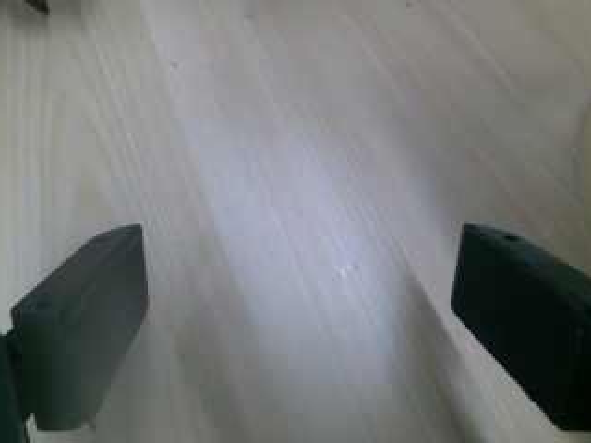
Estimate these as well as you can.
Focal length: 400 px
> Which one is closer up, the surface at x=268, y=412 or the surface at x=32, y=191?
the surface at x=268, y=412
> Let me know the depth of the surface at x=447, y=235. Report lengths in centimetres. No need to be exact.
13 centimetres
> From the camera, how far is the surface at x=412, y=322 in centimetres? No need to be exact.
12 centimetres
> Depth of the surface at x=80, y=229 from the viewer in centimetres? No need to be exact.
12 centimetres
